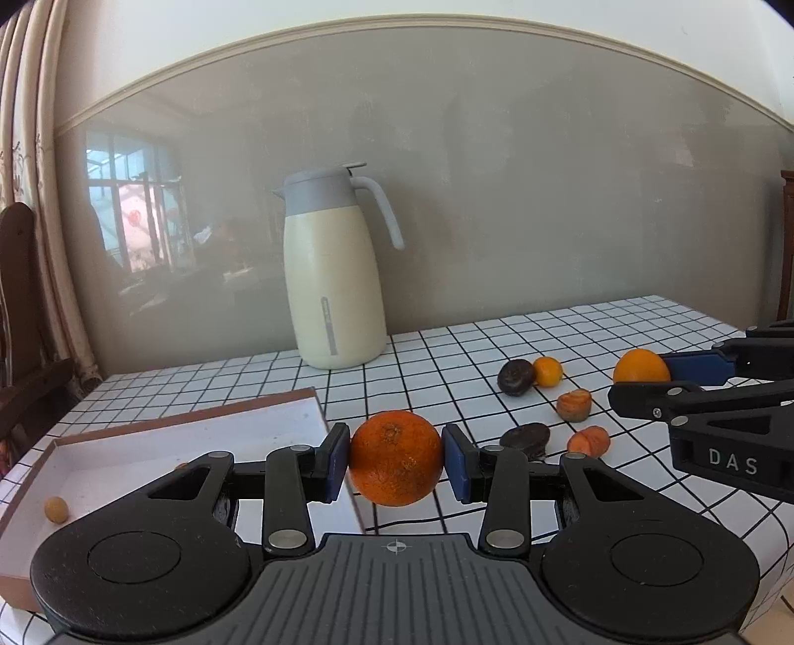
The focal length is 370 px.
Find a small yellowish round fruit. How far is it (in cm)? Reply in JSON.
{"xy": [547, 368], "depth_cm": 38.4}
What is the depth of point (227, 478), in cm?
8.4
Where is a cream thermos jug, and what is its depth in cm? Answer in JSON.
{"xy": [329, 256], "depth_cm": 46.5}
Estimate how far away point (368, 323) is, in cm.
51.1
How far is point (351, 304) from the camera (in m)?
0.49
